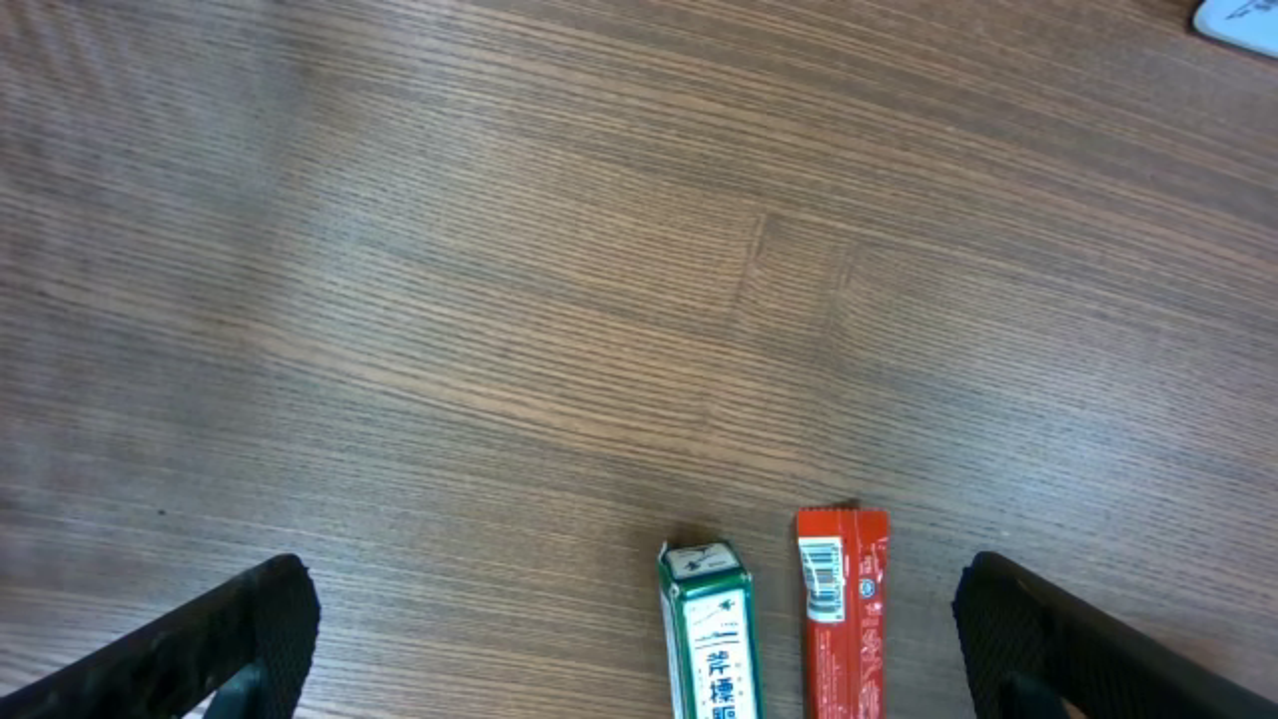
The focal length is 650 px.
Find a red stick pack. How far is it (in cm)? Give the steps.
Pixel: (841, 532)
Edge pixels: (807, 614), (883, 614)
Span in the image = 883 - 807 = 76 px
Physical span ~ 3.0 cm
Distance = focal length * physical span / span in the image = 650 * 3.0 / 76 = 25.7 cm
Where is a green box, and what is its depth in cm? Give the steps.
Pixel: (707, 586)
Edge pixels: (667, 637), (752, 628)
Span in the image = sqrt((752 - 667)**2 + (637 - 628)**2) = 85 px
Physical span ~ 3.0 cm
Distance = focal length * physical span / span in the image = 650 * 3.0 / 85 = 22.9 cm
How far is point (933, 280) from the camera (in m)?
0.247
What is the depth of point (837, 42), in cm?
23.3
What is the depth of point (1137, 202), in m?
0.252
